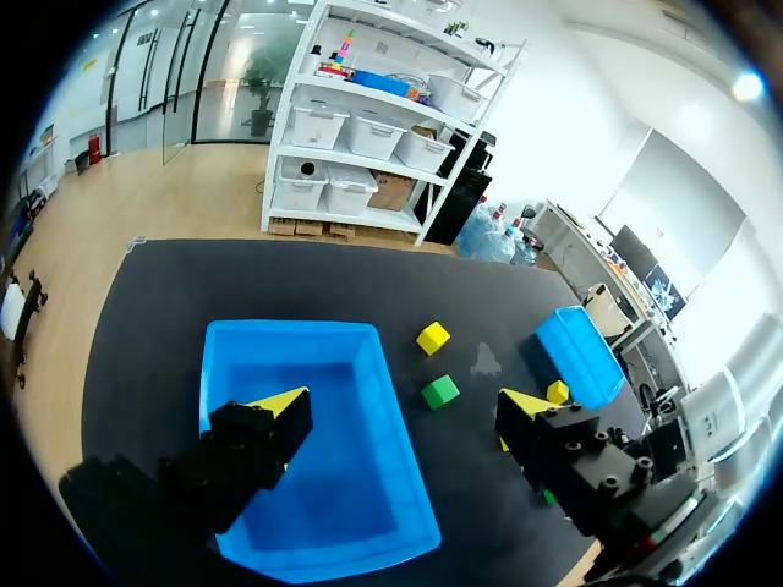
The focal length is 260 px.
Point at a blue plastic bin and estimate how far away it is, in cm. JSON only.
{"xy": [578, 349], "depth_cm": 40.5}
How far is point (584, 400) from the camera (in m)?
0.383
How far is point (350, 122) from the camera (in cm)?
118.9
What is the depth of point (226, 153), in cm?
184.6
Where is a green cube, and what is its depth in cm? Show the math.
Pixel: (442, 390)
Endpoints: (426, 401), (453, 384)
Size in pixels = sqrt((453 - 426)^2 + (401 - 384)^2) = 32 px
True size ≈ 3.9 cm
Depth = focal length * true size / size in pixels = 260 * 3.9 / 32 = 31.7 cm
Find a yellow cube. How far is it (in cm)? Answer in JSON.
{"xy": [433, 336], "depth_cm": 34.8}
